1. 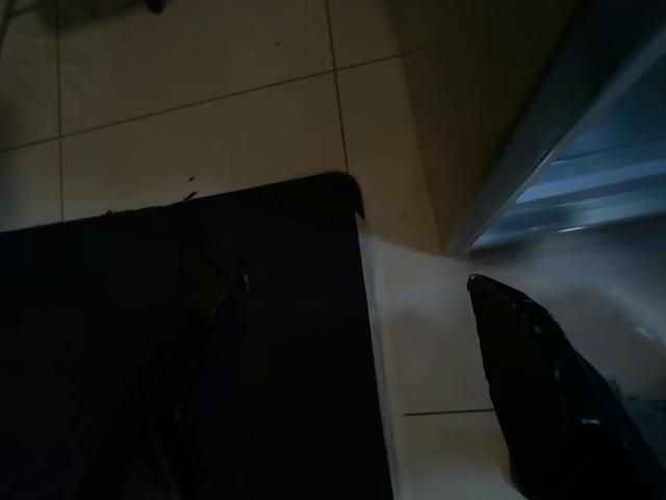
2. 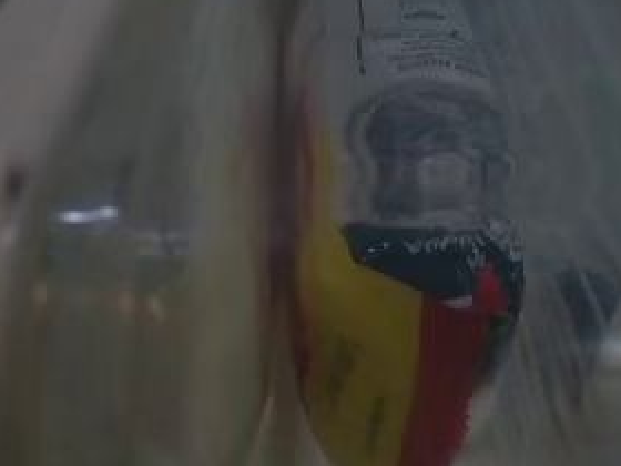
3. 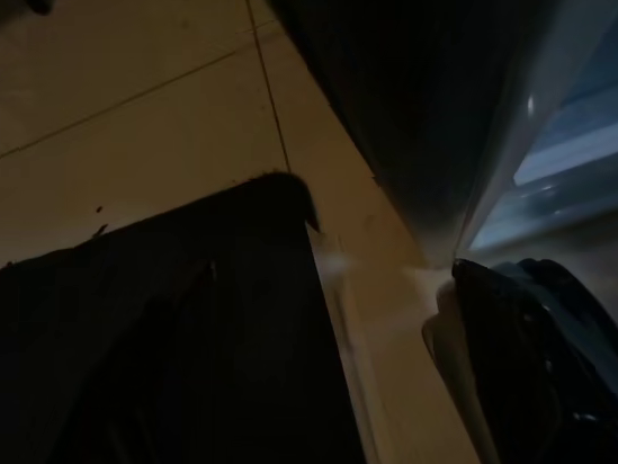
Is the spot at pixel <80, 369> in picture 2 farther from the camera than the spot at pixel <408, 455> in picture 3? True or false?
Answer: False
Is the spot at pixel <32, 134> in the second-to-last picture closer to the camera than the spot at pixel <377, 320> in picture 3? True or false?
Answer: True
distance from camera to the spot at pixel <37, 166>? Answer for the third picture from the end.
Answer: 844 mm
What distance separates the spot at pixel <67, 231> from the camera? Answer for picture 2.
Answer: 85 mm
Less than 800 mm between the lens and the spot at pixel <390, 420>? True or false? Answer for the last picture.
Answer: True
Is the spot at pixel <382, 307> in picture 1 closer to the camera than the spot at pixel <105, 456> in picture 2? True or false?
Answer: False
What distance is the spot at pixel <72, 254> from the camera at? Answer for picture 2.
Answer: 86 mm
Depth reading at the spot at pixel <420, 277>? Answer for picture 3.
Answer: 489 mm
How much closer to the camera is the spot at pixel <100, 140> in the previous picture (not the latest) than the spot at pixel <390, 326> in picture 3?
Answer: 400 mm
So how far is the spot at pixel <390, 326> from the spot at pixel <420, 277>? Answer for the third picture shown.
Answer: 62 mm
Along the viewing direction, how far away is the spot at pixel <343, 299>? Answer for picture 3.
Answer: 517 mm
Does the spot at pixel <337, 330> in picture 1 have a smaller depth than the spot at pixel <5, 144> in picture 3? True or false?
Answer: True
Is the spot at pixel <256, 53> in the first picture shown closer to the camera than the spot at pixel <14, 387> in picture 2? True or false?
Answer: False
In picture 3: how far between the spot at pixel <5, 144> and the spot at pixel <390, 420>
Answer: 735 mm
